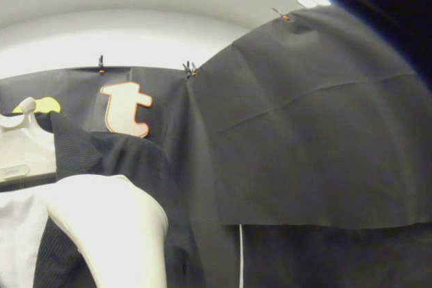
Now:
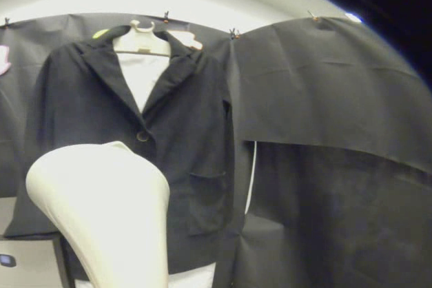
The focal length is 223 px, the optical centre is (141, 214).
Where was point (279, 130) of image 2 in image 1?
[266, 206]
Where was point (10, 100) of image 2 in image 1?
out of view
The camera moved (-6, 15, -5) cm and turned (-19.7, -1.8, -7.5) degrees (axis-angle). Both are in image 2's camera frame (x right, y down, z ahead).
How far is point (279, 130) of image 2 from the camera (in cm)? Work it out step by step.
Match in image 1: (266, 206)
Lens distortion: too large to triangulate
Estimated depth ≈ 57.8 cm
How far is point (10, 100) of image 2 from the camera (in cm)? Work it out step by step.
Match in image 1: out of view, so can't triangulate
Estimated depth ≈ 60.8 cm
